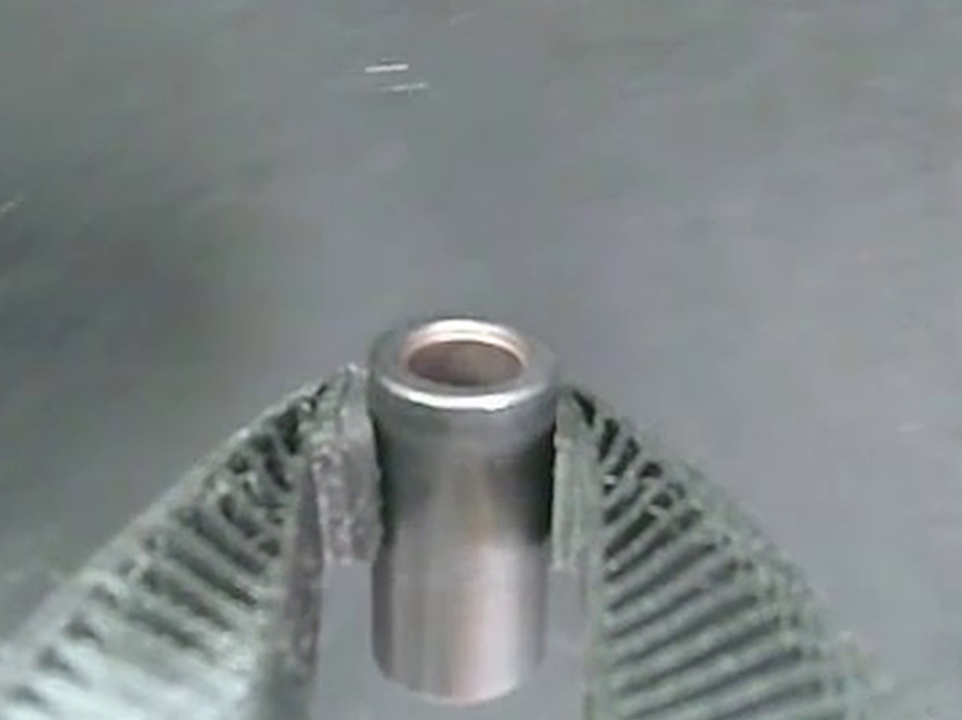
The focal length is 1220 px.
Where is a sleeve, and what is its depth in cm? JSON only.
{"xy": [460, 527], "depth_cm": 12.6}
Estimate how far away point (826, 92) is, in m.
0.220
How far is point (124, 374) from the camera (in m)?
0.216
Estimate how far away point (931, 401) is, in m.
0.227
